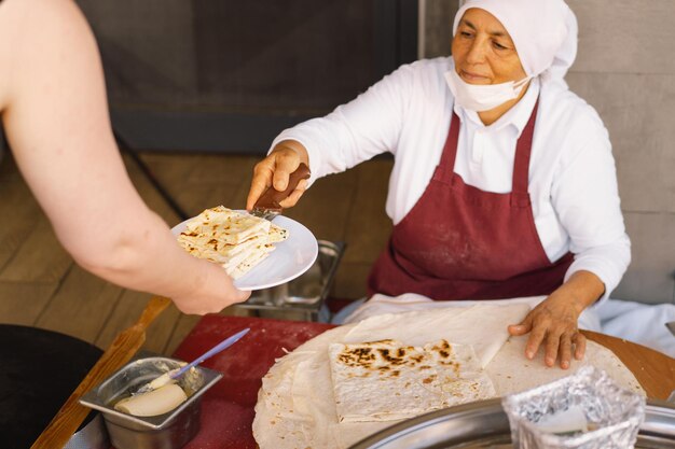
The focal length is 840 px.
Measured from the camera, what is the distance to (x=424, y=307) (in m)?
2.26

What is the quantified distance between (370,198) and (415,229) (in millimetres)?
2004

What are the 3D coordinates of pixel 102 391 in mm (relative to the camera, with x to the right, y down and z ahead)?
(-445, 317, 1590)

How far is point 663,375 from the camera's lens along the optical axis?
5.91 ft

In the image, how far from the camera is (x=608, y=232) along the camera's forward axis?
2.22 meters

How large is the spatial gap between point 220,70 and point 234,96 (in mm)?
163

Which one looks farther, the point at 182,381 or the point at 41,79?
the point at 182,381

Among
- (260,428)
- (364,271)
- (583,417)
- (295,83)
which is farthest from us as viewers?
(295,83)

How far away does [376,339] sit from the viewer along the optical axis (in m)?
1.91

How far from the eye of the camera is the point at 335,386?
5.55 feet

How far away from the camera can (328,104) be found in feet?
15.5

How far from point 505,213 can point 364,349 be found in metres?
0.70

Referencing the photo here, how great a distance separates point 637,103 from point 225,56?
2618 millimetres

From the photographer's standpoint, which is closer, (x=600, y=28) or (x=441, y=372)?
(x=441, y=372)

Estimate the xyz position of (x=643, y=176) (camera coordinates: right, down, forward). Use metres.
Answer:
(0.99, -0.16, 2.71)

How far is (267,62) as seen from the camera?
15.3 feet

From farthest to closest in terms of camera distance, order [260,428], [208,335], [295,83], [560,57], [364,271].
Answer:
[295,83]
[364,271]
[560,57]
[208,335]
[260,428]

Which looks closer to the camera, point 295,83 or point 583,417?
point 583,417

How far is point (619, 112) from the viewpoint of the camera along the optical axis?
8.70 feet

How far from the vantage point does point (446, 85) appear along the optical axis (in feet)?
7.90

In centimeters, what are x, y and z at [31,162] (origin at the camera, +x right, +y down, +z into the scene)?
(-40, -8, 110)

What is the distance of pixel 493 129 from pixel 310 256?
0.81m

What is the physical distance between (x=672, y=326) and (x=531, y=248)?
49cm
